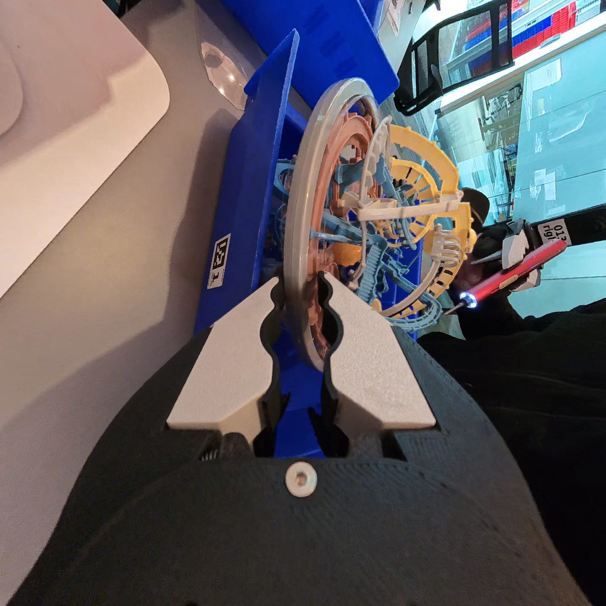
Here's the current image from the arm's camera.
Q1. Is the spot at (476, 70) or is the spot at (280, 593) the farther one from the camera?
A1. The spot at (476, 70).

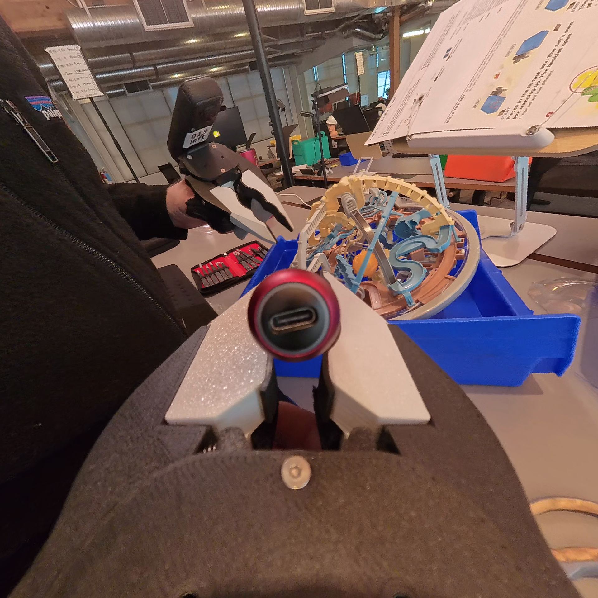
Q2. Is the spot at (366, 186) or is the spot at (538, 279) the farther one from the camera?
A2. The spot at (538, 279).

